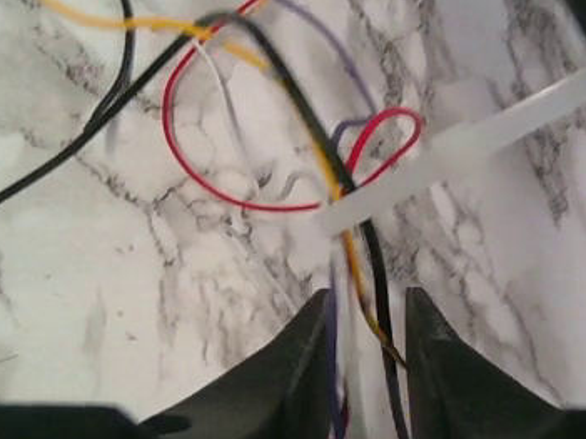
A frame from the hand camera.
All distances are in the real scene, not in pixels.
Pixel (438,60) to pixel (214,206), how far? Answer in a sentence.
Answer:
A string stretched from pixel (438,60) to pixel (214,206) would measure 12.4 cm.
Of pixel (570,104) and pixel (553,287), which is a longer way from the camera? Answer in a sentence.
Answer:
Of pixel (570,104) and pixel (553,287), the one farther from the camera is pixel (553,287).
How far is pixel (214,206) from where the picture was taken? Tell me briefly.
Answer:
The photo places pixel (214,206) at a depth of 23.3 cm.
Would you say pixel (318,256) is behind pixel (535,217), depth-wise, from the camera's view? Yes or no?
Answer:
no
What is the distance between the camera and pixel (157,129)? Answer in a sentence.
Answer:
From where the picture was taken, pixel (157,129) is about 23.5 cm away.
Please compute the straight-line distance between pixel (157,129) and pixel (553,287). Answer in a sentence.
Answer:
Measured point to point, pixel (157,129) and pixel (553,287) are 17.3 cm apart.
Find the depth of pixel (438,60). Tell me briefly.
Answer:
Along the camera's viewing axis, pixel (438,60) is 28.6 cm out.
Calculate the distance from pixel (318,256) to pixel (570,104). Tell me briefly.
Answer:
Straight-line distance, pixel (318,256) to pixel (570,104): 15.7 cm.
